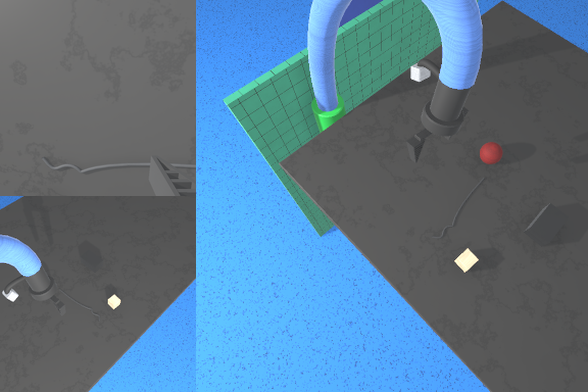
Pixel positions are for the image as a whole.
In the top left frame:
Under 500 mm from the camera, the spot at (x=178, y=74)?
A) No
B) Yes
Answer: B
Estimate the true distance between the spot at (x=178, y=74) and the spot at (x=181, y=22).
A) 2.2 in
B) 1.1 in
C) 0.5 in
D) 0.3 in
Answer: A
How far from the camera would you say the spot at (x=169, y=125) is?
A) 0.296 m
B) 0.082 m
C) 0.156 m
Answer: A
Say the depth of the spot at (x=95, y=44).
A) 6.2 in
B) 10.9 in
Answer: B
